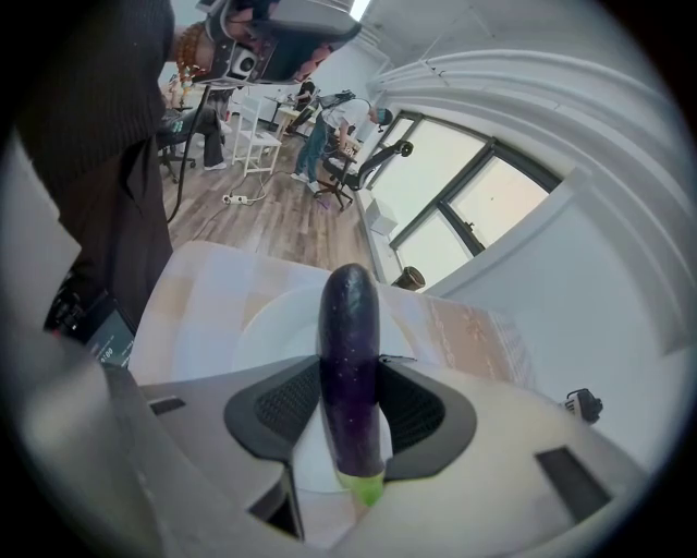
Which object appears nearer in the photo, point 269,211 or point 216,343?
point 216,343

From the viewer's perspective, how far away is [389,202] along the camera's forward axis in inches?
99.03

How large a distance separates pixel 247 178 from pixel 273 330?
213.8cm

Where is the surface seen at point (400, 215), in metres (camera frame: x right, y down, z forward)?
(0.730, -0.838, 2.232)

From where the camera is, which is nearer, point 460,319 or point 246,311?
point 246,311

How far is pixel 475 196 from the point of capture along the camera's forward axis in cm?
128.0

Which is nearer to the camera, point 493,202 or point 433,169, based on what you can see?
point 493,202

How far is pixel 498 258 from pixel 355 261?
126.9 cm

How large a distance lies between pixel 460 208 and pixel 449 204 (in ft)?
0.503

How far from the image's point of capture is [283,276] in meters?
0.149

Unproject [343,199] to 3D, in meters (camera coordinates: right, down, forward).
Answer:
(-0.087, -1.118, 2.372)

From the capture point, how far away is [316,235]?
1.633 metres

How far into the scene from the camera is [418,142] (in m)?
2.064

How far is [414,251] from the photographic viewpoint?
74.57 inches

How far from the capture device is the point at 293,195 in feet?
5.939

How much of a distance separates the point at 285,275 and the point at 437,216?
6.406ft

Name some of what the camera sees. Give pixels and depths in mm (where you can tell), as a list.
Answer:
- dark purple eggplant (350, 326)
- white plate (268, 334): 107 mm

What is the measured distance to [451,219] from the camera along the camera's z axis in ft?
4.801
